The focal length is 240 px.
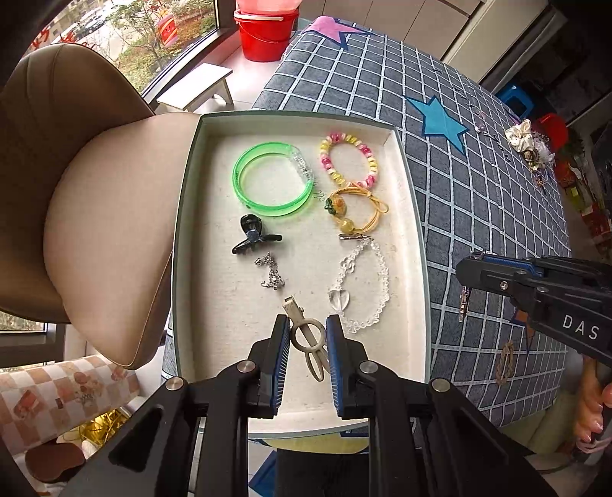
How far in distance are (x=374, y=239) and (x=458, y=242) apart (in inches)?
4.68

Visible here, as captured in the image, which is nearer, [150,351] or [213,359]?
[213,359]

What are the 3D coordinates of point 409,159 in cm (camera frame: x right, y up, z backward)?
(12.6, 12.6, -25.4)

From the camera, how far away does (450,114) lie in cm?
29.7

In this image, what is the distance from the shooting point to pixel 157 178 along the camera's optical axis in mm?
325

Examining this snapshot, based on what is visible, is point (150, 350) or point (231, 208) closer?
point (231, 208)

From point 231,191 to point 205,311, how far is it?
11.4 centimetres

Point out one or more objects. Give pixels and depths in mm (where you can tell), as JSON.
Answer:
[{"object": "checked tabletop", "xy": [478, 184], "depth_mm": 271}, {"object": "clear bead chain", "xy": [362, 285]}, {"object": "beige hair clip", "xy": [307, 338], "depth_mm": 126}, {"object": "jewelry tray", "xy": [415, 214], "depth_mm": 204}]

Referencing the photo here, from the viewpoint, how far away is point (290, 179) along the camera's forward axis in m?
0.220

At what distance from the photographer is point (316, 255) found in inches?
8.27

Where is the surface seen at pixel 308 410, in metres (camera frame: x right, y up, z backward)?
(0.000, -0.138, -0.186)

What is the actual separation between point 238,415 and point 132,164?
0.469 metres

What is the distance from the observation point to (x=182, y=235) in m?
0.173

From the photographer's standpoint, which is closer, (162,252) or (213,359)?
(213,359)

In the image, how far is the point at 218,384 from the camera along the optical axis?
0.067m

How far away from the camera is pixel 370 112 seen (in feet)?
0.857

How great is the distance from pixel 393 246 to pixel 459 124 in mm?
292

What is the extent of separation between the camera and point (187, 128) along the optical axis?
35.1 centimetres
